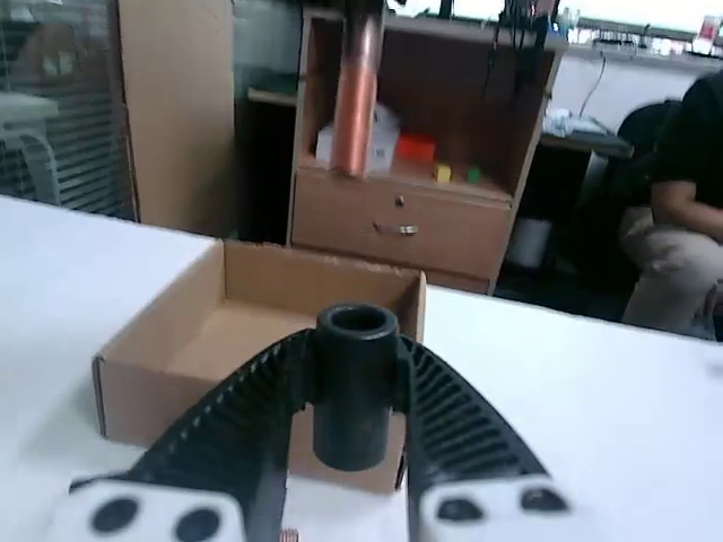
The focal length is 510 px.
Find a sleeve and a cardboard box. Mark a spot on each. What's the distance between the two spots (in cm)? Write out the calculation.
Sleeve: pixel (358, 385), depth ≈ 12.1 cm
Cardboard box: pixel (148, 385), depth ≈ 23.1 cm
Gap across the image ≈ 9.8 cm
Depth gap = 23.1 − 12.1 = 11.0 cm
Distance = √(gap across the image² + depth gap²) = √(9.8² + 11.0²) = 14.7 cm
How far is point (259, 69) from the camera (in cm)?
140.2
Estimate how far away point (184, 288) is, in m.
0.306
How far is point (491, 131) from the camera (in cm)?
122.1
